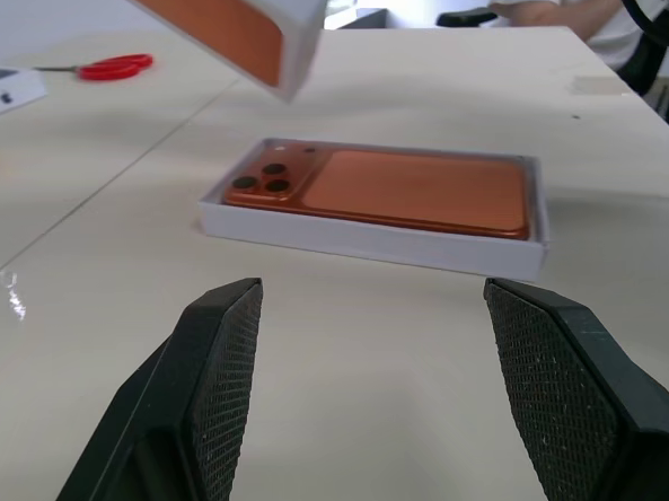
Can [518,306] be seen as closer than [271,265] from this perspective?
Yes

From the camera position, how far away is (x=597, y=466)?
0.062 meters

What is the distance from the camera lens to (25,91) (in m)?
0.455

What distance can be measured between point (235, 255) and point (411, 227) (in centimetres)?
9.0

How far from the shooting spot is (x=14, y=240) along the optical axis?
0.248 meters

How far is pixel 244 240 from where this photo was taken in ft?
0.783

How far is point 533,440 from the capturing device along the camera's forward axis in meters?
0.080

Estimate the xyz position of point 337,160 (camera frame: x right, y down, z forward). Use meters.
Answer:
(0.002, -0.053, 0.264)

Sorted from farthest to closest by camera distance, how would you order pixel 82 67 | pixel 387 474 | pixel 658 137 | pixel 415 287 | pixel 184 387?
pixel 82 67 > pixel 658 137 > pixel 415 287 > pixel 387 474 > pixel 184 387

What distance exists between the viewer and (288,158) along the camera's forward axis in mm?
264

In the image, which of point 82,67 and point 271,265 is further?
point 82,67

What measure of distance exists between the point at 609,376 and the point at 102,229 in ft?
0.850

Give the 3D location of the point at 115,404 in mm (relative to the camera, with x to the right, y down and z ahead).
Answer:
(-31, 22, 62)

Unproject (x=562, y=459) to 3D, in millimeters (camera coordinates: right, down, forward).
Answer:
(36, 33, 70)

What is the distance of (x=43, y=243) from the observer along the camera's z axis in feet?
0.805

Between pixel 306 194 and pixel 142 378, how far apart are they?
174mm

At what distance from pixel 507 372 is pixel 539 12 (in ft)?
3.750

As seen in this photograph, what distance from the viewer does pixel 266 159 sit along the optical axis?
265 millimetres

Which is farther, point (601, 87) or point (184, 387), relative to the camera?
point (601, 87)

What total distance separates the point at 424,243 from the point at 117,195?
0.200 meters

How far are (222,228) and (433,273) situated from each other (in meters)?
0.112

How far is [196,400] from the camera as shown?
61 millimetres

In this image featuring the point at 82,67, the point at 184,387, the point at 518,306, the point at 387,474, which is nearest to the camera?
the point at 184,387
